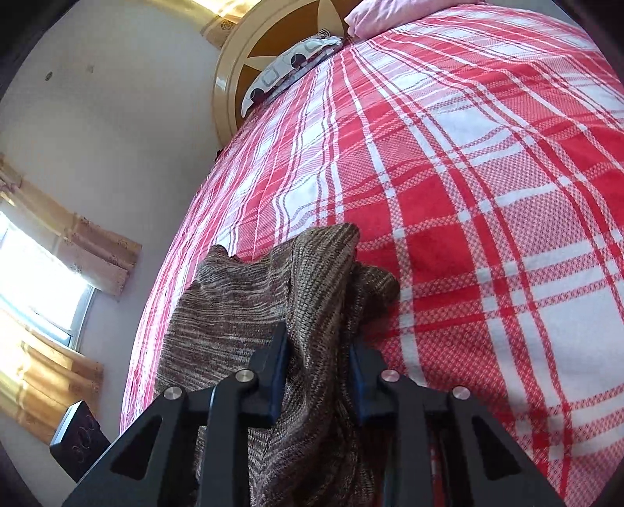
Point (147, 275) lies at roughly 1361 millimetres from the camera.
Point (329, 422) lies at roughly 85 millimetres from the camera.
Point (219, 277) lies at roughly 194 millimetres from the camera.
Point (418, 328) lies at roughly 99 millimetres from the camera.
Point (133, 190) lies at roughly 1375 millimetres from the camera.
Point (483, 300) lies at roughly 83 millimetres from the camera.
